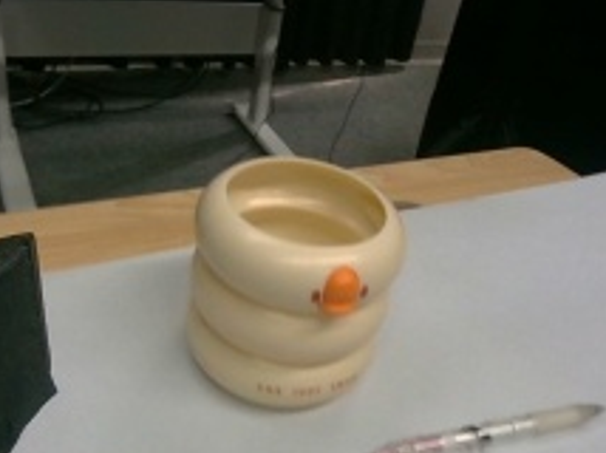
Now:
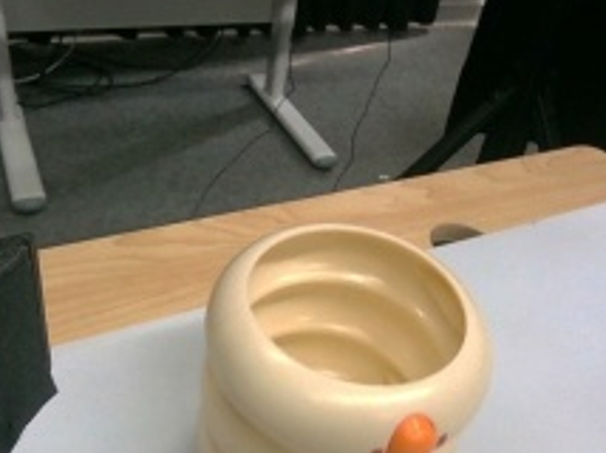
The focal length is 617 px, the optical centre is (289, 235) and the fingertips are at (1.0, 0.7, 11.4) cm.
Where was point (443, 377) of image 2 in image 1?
[364, 248]
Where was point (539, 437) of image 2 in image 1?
[460, 345]
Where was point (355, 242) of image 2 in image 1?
[307, 173]
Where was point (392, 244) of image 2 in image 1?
[335, 173]
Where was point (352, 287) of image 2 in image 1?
[305, 211]
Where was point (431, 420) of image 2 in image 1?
[355, 272]
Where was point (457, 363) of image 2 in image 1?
[376, 241]
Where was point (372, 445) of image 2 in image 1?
[312, 287]
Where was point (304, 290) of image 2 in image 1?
[269, 212]
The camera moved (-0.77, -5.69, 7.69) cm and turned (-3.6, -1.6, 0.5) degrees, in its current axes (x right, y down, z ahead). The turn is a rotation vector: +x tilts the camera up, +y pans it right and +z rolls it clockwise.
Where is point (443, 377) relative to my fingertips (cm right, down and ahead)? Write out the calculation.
Match in image 1: (364, 248)
Lens distortion: small
Corrected for the turn = (364, 248) rotated by (3.6, 1.6, -0.5) degrees = (382, 208)
Disparity in y = 208 − 377 = -169 px
Pixels from centre = 208 − 235 = -27 px
Depth = (focal length × move down − pixels from centre × move ahead) ÷ disparity = (617 × (-5.69) − (-27) × 7.69) ÷ (-169) = (-3510.73 − (-207.63)) ÷ (-169) = -3303.1 ÷ (-169) = 19.5 cm
Right of the camera = (x − centre x) × depth ÷ focal length = (443 − 289) × 19.5 ÷ 617 = 4.9 cm
Down from the camera = (y − centre y) × depth ÷ focal length = (377 − 235) × 19.5 ÷ 617 = 4.5 cm
Offset = (right, down, depth) − fingertips = (4.9, 4.5, 19.5) − (1.0, 0.7, 11.4) = (3.9, 3.8, 8.1) cm
Would closing now pinch that exact spot? no
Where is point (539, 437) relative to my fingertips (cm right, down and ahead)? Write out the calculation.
Match in image 1: (460, 345)
Lens distortion: small
Corrected for the turn = (460, 345) rotated by (3.6, 1.6, -0.5) degrees = (478, 305)
Disparity in y = 305 − 437 = -132 px
Pixels from centre = 305 − 235 = 70 px
Depth = (focal length × move down − pixels from centre × move ahead) ÷ disparity = (617 × (-5.69) − 70 × 7.69) ÷ (-132) = (-3510.73 − 538.3) ÷ (-132) = -4049.03 ÷ (-132) = 30.7 cm
Right of the camera = (x − centre x) × depth ÷ focal length = (539 − 289) × 30.7 ÷ 617 = 12.4 cm
Down from the camera = (y − centre y) × depth ÷ focal length = (437 − 235) × 30.7 ÷ 617 = 10.1 cm
Offset = (right, down, depth) − fingertips = (12.4, 10.1, 30.7) − (1.0, 0.7, 11.4) = (11.4, 9.4, 19.3) cm
Would closing now pinch that exact spot? no
